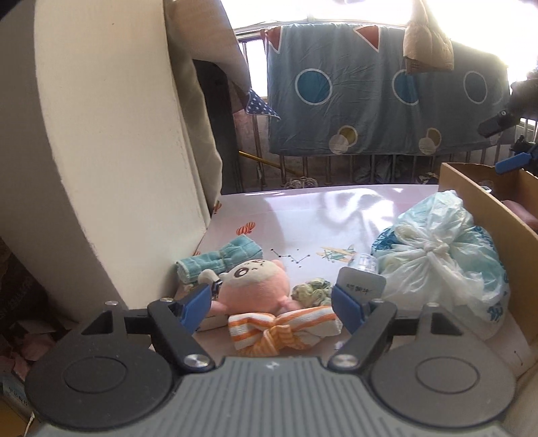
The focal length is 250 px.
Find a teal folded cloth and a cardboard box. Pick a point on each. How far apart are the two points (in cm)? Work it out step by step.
Teal folded cloth: pixel (218, 259), depth ≈ 41.8 cm
Cardboard box: pixel (484, 215), depth ≈ 29.3 cm
Offset across the image ≈ 43.7 cm
Depth offset = 41.8 − 29.3 = 12.5 cm
Distance = √(offset across the image² + depth offset²) = √(43.7² + 12.5²) = 45.5 cm
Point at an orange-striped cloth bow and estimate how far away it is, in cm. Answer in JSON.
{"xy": [285, 327], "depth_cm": 25.6}
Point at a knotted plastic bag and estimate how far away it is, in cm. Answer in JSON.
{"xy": [440, 262], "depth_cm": 24.9}
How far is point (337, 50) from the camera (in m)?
1.12
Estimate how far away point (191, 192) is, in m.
0.49
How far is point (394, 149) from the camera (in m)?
1.36
